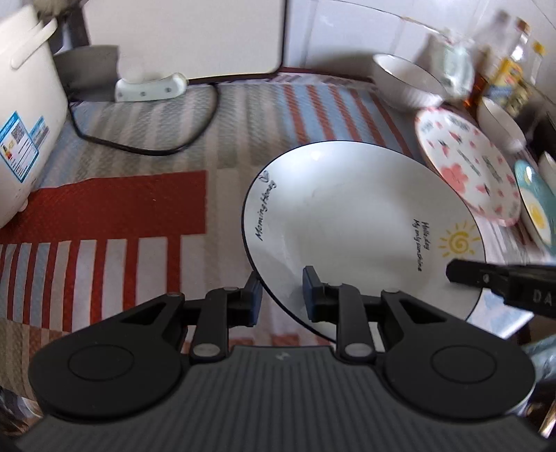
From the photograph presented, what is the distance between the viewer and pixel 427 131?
1.003 feet

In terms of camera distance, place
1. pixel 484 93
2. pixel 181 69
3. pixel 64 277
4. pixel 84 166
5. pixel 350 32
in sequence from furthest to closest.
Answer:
pixel 484 93
pixel 350 32
pixel 181 69
pixel 84 166
pixel 64 277

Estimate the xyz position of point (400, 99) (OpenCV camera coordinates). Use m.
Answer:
(0.165, -0.158, 0.306)

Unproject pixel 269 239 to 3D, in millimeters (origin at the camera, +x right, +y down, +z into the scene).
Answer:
(-7, 16, 168)

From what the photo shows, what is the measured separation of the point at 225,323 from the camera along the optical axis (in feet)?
0.25

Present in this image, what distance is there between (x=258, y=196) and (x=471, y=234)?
17.6 centimetres

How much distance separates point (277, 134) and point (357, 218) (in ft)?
0.46

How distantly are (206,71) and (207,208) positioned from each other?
208mm

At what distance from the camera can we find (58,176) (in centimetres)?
22.2

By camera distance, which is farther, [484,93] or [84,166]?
[484,93]

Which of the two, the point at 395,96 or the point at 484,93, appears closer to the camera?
the point at 395,96

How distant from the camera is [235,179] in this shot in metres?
0.25

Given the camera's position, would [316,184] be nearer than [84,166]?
Yes

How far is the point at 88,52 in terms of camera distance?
0.736 ft

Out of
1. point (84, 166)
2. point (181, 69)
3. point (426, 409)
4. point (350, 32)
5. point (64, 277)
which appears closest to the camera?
point (426, 409)

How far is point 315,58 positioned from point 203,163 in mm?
262

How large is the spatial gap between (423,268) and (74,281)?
0.982 feet

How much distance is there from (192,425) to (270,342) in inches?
6.04

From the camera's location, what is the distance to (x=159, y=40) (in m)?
0.25

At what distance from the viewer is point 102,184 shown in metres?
0.23

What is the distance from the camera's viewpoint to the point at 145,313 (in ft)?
0.25

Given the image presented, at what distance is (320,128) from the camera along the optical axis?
0.970 feet

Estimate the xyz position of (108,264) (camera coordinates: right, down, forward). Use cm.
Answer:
(-15.1, 4.4, 18.8)
